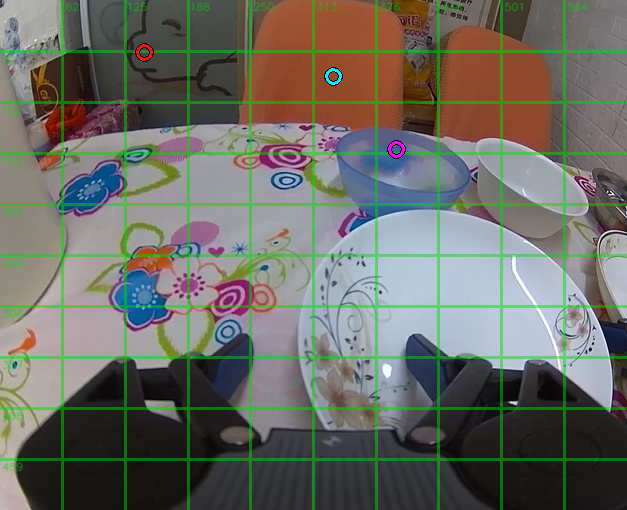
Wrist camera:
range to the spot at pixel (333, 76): 67.3 cm
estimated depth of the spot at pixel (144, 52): 103.9 cm
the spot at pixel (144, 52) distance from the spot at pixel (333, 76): 95.5 cm
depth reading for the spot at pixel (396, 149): 26.5 cm
